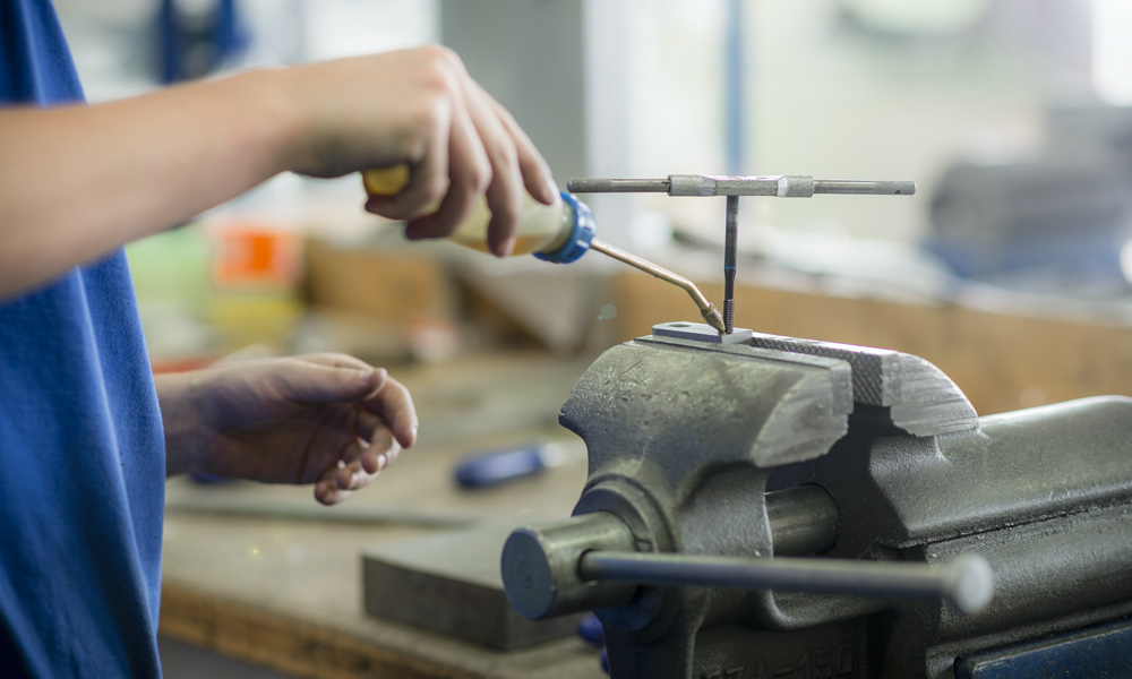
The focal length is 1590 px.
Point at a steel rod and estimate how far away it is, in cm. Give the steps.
Pixel: (803, 575)
Edge pixels: (579, 565), (993, 585)
Span in the image = √((993 - 579)² + (585 - 565)²) = 414 px
Physical span ≈ 16.7 cm
Depth = focal length × physical span / span in the image = 1590 × 16.7 / 414 = 64.1 cm
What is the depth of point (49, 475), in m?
0.770
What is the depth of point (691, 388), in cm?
76.5
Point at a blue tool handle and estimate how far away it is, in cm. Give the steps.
Pixel: (499, 467)
Edge pixels: (455, 476), (542, 458)
Span in the image = √((542 - 455)² + (476 - 458)²) = 89 px
Physical span ≈ 8.0 cm
Depth = focal length × physical span / span in the image = 1590 × 8.0 / 89 = 142.9 cm
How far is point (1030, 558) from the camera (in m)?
0.799
